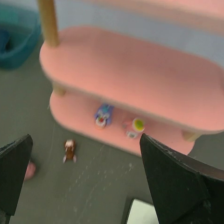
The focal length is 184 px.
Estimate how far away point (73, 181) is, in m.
0.42
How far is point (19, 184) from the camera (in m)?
0.12
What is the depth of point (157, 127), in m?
0.48
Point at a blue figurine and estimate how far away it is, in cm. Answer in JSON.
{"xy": [102, 116], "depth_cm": 44.3}
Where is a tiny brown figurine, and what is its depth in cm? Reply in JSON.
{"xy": [69, 150], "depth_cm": 44.0}
